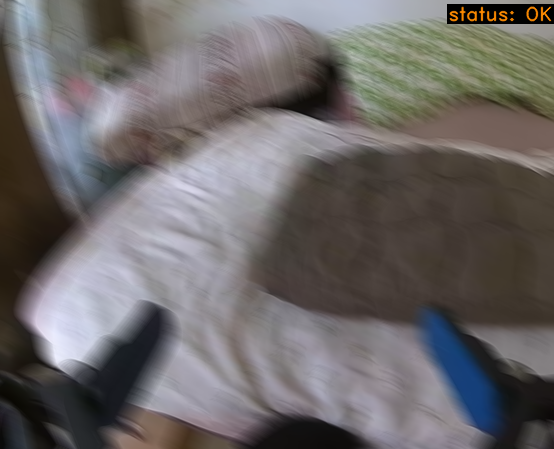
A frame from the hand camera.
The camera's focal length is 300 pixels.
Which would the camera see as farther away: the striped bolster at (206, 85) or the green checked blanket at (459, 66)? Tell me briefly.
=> I think the striped bolster.
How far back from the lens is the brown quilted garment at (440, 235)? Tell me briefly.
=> Approximately 0.299 m.
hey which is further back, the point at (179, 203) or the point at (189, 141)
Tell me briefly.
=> The point at (189, 141) lies farther out.
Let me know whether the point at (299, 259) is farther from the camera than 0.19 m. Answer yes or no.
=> yes
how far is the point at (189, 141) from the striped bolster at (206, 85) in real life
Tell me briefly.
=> ~0.174 m
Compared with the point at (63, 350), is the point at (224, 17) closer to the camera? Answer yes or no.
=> no
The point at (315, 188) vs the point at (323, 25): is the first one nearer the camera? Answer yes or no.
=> yes
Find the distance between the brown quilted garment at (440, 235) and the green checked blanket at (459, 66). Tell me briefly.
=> It's about 0.539 m.
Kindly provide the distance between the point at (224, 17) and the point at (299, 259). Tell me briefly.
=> Close to 1.087 m.
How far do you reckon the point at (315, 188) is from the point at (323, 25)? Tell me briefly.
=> The distance is about 0.797 m.
